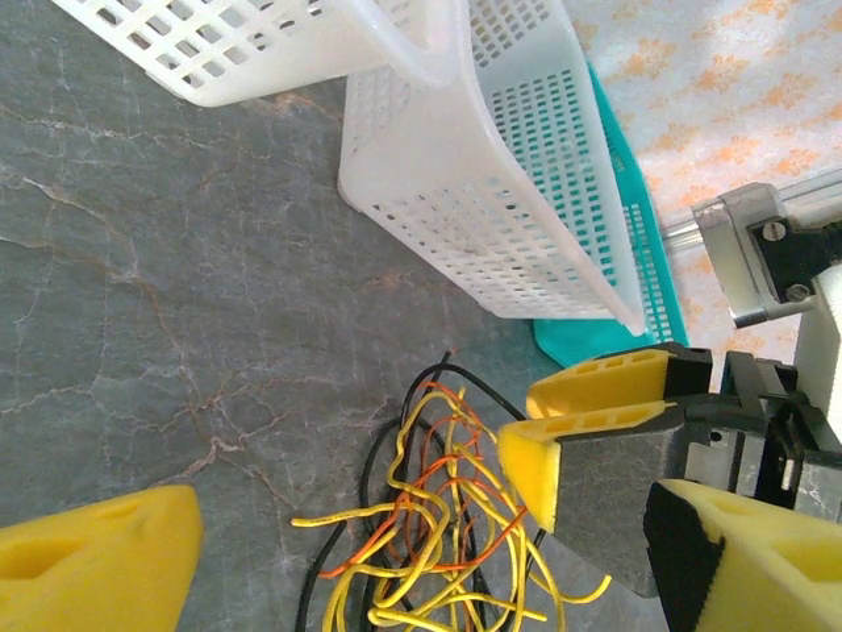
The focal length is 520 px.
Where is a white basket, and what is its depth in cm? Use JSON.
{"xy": [215, 52], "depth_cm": 17.6}
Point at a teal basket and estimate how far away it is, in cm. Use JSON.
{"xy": [569, 341], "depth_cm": 45.3}
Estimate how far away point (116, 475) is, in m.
0.155
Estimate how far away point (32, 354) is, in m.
0.145
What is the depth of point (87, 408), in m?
0.153
